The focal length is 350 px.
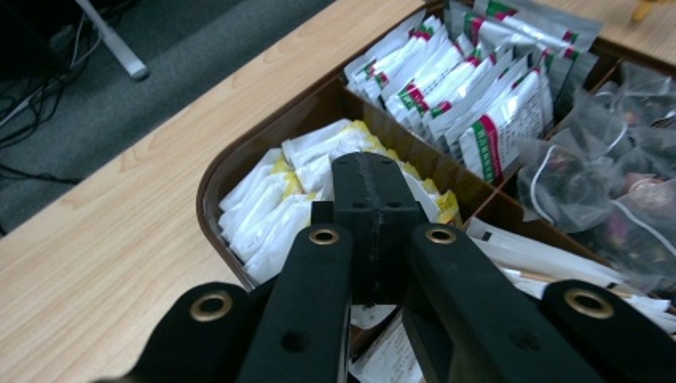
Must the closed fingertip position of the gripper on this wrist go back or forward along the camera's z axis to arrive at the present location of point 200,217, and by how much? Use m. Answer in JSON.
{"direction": "forward", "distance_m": 0.075}

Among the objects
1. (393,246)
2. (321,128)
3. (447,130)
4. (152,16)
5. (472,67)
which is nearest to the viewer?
(393,246)

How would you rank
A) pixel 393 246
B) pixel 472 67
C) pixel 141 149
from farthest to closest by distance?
pixel 141 149 → pixel 472 67 → pixel 393 246

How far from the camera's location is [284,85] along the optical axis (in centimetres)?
32.1

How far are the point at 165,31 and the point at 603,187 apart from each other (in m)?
1.850

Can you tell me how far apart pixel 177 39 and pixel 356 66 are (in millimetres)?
1611

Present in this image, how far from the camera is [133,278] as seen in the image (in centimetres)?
23.9

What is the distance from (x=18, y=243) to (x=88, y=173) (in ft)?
3.729

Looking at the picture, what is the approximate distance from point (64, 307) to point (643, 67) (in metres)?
0.396

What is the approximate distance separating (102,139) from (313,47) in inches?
49.81

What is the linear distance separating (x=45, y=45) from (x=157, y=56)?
0.388 meters

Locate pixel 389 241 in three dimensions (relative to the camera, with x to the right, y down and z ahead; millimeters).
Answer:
(13, 13, 89)

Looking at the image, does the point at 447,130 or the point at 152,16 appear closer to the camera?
the point at 447,130

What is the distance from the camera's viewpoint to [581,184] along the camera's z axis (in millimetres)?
166

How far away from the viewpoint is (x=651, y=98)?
189 mm

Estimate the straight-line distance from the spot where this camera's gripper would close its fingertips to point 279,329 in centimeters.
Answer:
6.2

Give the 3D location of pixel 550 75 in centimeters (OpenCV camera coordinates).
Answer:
(13.0, -7.1, 21.0)

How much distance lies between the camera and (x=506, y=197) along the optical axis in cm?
17.7

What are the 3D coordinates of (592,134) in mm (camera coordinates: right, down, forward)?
(133, -30, 180)

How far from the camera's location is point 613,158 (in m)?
0.177

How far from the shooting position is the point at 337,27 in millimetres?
355

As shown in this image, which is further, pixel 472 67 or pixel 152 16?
pixel 152 16

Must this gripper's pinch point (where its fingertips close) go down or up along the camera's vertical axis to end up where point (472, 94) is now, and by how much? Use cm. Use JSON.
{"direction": "up", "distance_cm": 5.1}

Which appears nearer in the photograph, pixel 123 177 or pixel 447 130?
pixel 447 130

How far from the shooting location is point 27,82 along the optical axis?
1.497m

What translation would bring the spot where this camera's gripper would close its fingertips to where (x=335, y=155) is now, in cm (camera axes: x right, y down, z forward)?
(-0.6, -1.9, 12.2)

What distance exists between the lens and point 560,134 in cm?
18.0
